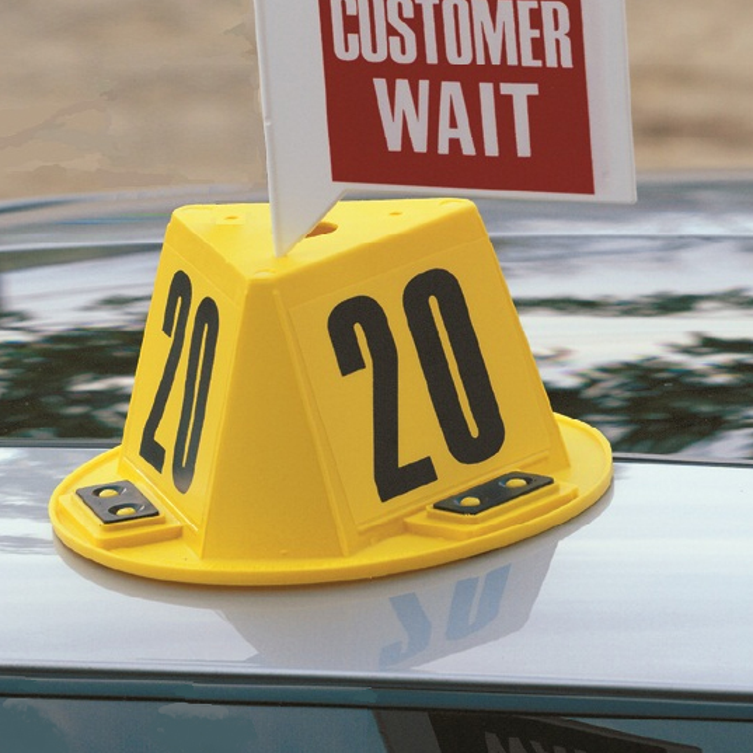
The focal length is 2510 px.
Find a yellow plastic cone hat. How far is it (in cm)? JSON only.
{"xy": [328, 405], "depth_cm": 98.2}
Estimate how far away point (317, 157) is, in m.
1.005
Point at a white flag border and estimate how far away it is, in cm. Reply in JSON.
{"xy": [309, 83], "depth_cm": 99.8}
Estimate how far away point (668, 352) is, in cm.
121.5
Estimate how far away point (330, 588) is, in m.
0.956
